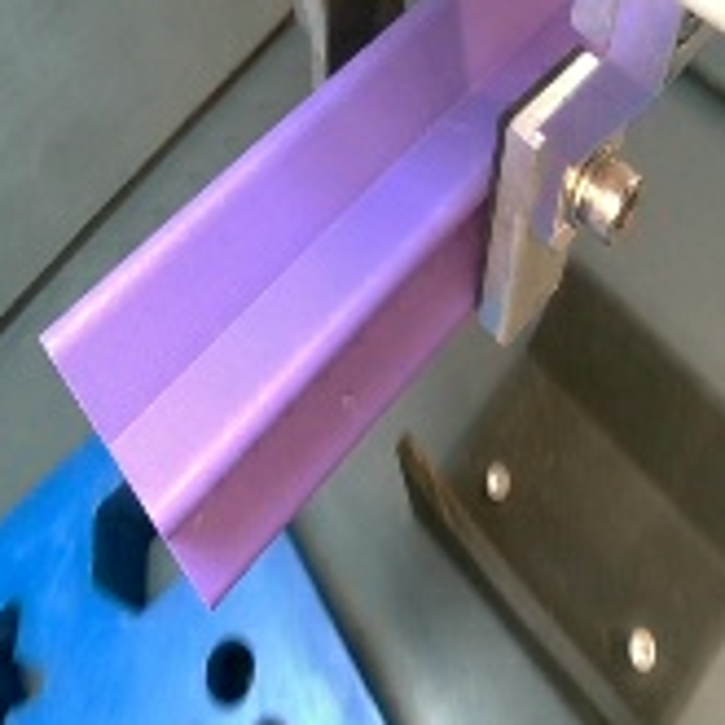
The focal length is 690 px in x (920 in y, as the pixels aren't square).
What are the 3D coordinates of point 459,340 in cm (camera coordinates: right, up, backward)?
(4.7, 0.8, -33.0)

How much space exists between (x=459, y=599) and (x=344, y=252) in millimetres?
200

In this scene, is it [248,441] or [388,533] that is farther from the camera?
[388,533]

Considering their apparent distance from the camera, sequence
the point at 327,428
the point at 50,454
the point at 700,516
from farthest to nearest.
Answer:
the point at 50,454, the point at 700,516, the point at 327,428

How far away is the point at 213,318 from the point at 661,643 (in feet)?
0.753

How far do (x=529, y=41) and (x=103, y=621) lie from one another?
0.219 metres

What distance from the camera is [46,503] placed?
282 mm

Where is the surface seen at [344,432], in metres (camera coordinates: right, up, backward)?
(-0.003, -0.010, -0.135)

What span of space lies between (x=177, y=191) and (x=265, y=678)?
0.215 m

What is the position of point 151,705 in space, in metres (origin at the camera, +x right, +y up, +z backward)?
(-0.076, -0.093, -0.252)

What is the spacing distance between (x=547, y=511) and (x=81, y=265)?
260 millimetres

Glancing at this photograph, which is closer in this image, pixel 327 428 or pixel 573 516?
pixel 327 428

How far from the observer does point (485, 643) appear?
0.287m

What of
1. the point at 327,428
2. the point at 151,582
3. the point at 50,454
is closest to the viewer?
the point at 327,428

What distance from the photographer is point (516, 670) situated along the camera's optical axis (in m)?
0.283

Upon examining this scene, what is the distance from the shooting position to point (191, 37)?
37.7 centimetres

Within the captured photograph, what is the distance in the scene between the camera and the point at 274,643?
25.2 centimetres

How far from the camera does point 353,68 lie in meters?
0.124

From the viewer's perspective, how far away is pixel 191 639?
25.7 centimetres

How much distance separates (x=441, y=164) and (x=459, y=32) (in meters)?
0.022

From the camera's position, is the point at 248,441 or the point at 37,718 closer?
the point at 248,441

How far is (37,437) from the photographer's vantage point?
13.71 inches

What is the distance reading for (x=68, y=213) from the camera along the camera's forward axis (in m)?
0.368
